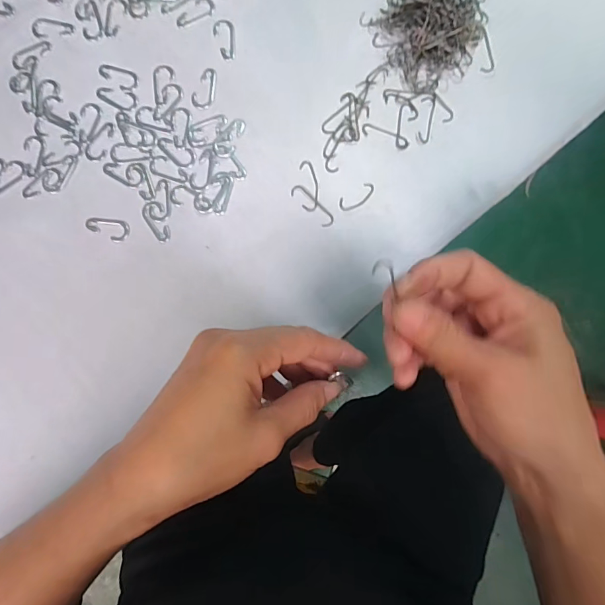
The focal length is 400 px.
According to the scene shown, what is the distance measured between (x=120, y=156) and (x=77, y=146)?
38mm

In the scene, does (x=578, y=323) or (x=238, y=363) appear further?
(x=578, y=323)

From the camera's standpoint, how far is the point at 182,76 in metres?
0.355

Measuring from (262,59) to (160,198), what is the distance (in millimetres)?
152

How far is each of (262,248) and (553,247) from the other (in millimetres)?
1212

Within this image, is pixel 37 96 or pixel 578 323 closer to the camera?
pixel 37 96

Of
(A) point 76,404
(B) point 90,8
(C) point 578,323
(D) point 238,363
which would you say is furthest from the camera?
(C) point 578,323

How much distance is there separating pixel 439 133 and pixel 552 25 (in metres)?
0.150

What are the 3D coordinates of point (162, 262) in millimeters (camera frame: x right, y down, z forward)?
(-119, -33, 336)

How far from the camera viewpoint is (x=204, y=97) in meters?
0.356

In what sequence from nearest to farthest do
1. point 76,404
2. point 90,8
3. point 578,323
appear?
point 76,404
point 90,8
point 578,323

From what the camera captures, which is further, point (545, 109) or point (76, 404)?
point (545, 109)

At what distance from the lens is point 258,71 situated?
36.3cm

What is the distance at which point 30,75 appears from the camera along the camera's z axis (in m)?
0.348

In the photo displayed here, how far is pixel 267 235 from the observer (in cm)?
34.4

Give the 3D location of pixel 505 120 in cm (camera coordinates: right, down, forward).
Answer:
(17.4, -15.7, 37.0)

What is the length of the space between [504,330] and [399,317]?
48mm

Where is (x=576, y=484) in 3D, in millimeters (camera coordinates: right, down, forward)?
(120, 80, 181)

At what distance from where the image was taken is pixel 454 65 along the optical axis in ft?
1.208

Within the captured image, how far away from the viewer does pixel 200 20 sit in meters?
0.364

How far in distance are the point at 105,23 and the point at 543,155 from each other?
39.8cm

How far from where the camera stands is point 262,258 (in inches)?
13.41

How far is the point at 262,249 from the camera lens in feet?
1.120
